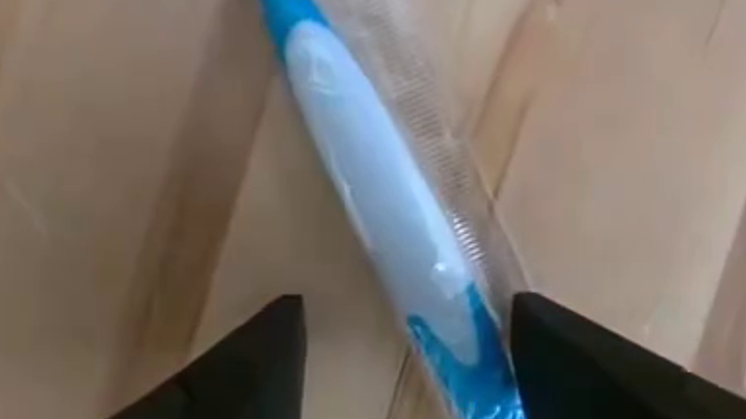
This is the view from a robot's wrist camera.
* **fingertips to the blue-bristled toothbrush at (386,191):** 2.5 centimeters
